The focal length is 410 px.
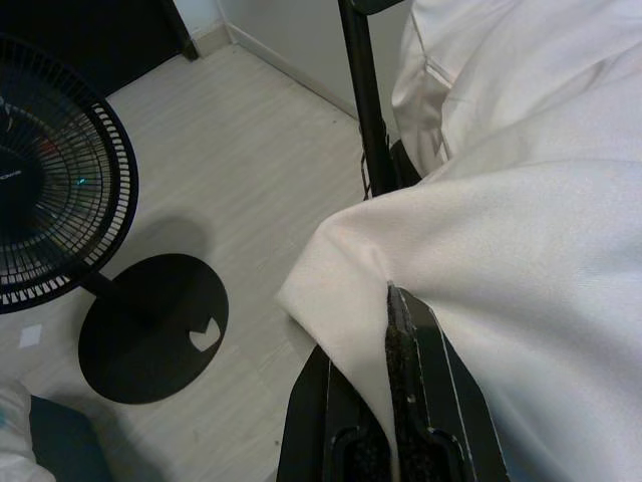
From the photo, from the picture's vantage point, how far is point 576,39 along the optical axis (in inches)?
7.03

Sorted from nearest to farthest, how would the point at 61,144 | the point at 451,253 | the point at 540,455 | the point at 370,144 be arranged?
the point at 540,455 < the point at 451,253 < the point at 370,144 < the point at 61,144

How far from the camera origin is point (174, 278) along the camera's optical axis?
0.917 meters

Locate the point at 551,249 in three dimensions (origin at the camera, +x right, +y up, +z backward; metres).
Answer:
(0.046, -0.002, -0.083)

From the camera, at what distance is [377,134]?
1.275 ft

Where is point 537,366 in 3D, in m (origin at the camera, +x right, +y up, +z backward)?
(0.042, -0.025, -0.080)

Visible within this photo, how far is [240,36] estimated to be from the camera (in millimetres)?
1304

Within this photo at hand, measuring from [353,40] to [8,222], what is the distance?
1.618 ft

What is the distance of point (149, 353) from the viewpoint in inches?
33.15

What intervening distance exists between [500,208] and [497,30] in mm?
175

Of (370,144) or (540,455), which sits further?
(370,144)

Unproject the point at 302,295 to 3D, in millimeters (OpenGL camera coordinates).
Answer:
(-5, -13, -94)

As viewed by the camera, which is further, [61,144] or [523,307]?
[61,144]

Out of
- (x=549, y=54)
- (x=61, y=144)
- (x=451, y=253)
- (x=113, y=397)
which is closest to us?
(x=451, y=253)

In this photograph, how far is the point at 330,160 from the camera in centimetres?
102.2

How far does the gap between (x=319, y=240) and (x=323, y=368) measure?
0.037m

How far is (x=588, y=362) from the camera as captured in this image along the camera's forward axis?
0.251 ft

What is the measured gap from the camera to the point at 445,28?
0.284 meters

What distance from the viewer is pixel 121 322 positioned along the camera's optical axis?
88.1cm

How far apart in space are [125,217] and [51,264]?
0.387ft

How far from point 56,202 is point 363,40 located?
473 mm

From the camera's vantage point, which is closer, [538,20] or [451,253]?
[451,253]

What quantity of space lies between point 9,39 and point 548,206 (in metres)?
0.619
